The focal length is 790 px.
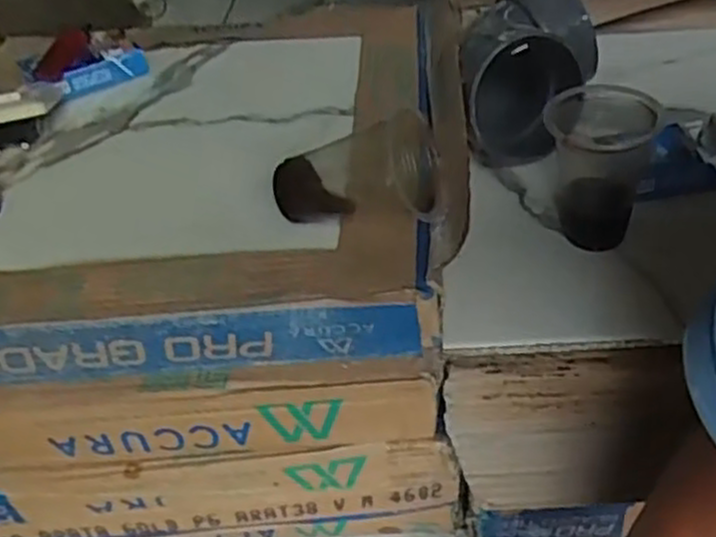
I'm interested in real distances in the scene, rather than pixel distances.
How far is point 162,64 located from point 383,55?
203 mm

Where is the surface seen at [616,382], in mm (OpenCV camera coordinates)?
(159, 70, 471)

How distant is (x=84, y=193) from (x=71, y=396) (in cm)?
15.0

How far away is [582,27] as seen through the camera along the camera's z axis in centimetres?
62.3

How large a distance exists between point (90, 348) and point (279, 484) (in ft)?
0.490

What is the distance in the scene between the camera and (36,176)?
2.009ft

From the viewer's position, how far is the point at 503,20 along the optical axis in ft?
1.980

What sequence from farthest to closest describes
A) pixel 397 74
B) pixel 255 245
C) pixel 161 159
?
pixel 397 74, pixel 161 159, pixel 255 245

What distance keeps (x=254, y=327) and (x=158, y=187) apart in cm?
15.0

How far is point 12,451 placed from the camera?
21.03 inches

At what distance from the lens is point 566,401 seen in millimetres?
475

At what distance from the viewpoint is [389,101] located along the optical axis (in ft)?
2.136

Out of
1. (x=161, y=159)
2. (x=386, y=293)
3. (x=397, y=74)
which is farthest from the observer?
(x=397, y=74)

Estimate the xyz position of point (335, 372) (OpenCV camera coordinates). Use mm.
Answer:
(-12, 64, 491)

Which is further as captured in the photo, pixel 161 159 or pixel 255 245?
pixel 161 159

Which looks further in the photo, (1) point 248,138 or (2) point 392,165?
(1) point 248,138

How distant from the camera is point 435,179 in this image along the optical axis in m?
0.494

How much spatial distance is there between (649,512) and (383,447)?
0.204 meters

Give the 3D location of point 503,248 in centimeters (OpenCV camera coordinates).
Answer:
(9.6, -1.3, 50.9)

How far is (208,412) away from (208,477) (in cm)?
5.2

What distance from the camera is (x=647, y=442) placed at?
0.464 meters

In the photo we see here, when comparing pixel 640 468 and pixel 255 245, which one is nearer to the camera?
pixel 640 468

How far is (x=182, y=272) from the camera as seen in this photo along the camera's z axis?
1.650 feet
